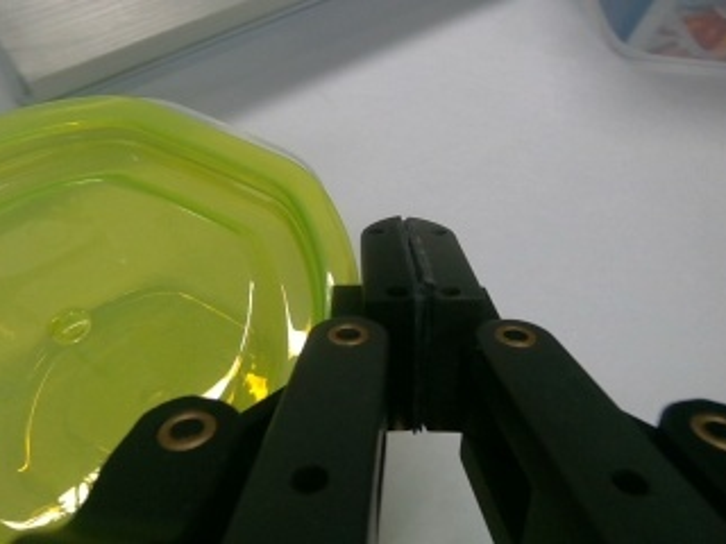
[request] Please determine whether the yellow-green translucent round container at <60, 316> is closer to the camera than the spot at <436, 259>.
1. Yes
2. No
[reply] 2. No
